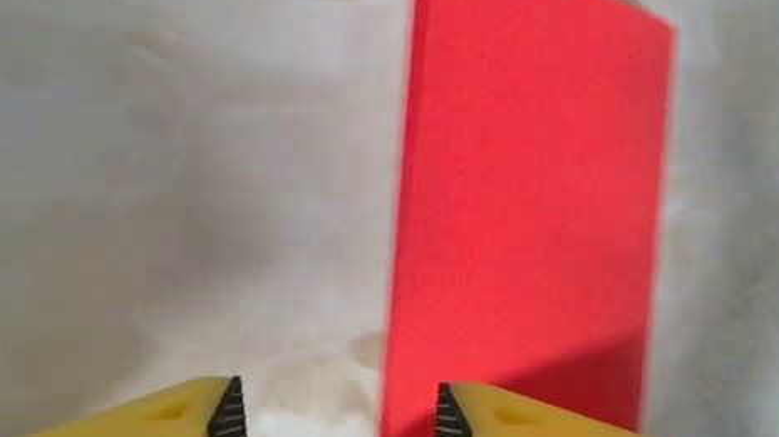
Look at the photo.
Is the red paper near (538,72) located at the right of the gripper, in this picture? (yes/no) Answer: Yes
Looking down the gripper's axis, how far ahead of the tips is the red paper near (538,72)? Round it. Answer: That'd be 0.08 metres.
